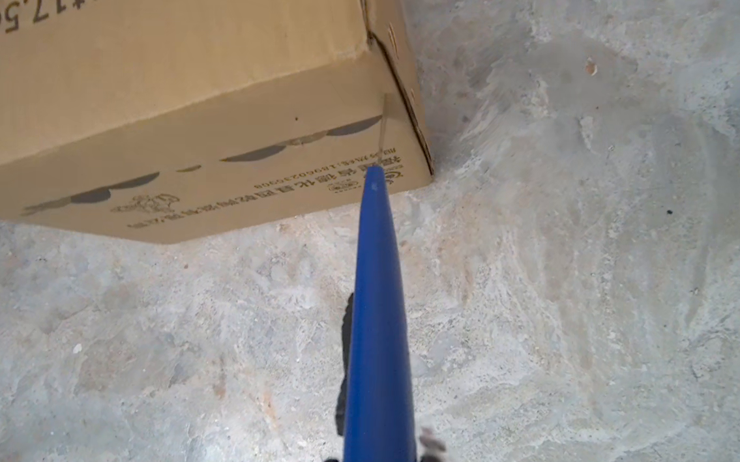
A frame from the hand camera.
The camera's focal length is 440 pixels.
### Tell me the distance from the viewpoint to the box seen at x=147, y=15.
6.1 inches

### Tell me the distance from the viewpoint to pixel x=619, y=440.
10.3 inches

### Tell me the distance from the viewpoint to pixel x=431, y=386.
11.5 inches

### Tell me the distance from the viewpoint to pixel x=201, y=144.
7.0 inches

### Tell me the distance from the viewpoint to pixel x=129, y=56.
6.1 inches

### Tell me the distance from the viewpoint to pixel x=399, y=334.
3.8 inches

